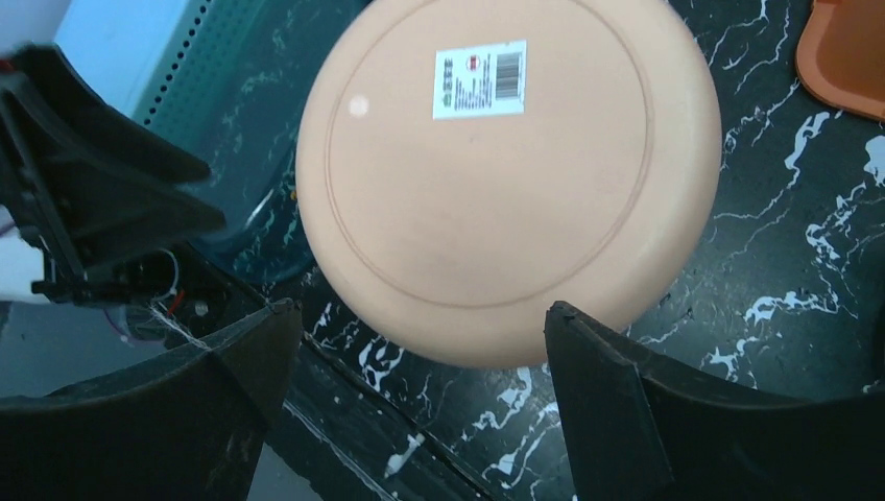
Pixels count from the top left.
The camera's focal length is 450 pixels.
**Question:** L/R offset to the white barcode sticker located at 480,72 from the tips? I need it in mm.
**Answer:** right by 26 mm

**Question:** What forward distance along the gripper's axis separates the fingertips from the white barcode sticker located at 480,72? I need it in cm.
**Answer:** roughly 11.1 cm

